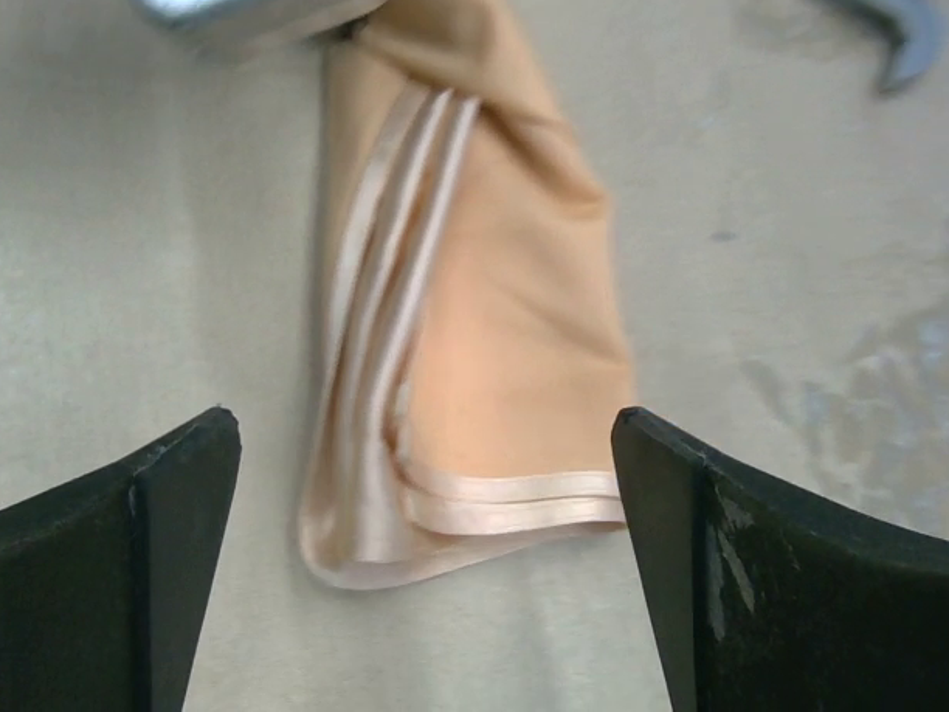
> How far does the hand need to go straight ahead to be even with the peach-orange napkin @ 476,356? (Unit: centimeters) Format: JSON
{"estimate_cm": 7.0}
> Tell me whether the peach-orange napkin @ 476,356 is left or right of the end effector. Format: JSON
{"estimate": "right"}
